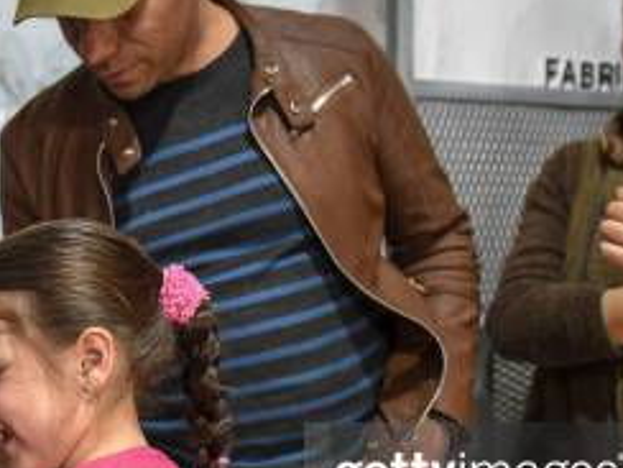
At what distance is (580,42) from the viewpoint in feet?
8.36

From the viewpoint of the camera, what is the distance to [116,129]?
1.61 m

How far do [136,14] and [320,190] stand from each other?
0.32 metres

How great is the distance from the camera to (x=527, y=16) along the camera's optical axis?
2.48 metres

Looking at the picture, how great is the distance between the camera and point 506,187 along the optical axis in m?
2.47

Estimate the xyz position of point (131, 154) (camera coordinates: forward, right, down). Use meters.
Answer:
(1.60, -0.23, -0.10)

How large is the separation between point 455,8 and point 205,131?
934mm

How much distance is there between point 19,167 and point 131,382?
1.81 feet

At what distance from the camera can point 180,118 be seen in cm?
162

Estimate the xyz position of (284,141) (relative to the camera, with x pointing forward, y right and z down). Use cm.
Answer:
(160, -4, -12)

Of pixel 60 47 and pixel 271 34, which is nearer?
pixel 271 34

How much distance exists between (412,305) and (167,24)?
48cm

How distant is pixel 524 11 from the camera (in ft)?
8.14

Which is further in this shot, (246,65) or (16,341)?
(246,65)

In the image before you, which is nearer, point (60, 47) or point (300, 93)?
point (300, 93)

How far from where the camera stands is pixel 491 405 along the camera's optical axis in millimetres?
2421

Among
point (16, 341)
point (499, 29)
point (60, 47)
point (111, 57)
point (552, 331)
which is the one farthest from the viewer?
point (60, 47)

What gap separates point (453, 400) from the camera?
1670 millimetres

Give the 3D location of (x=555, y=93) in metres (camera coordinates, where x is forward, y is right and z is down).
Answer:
(2.50, 0.46, -0.26)

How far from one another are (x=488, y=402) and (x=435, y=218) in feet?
2.60

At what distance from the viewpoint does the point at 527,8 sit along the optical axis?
248 centimetres

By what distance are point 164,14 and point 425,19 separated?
0.93m

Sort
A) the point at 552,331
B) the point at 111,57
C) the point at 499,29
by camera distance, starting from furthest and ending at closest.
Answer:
the point at 499,29 > the point at 552,331 > the point at 111,57
